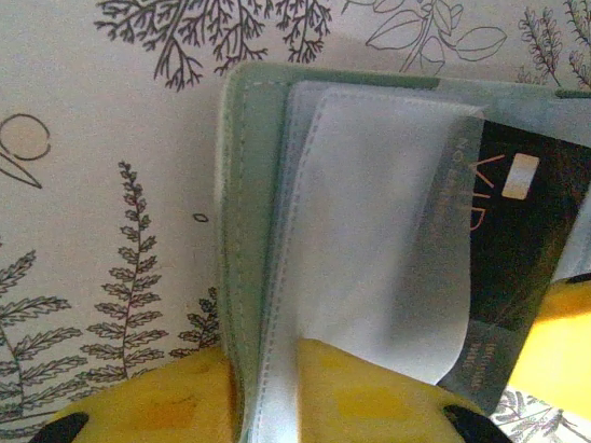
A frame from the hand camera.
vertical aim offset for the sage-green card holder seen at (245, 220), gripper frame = Up 34 millimeters.
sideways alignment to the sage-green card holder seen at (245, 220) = Left 4 millimeters.
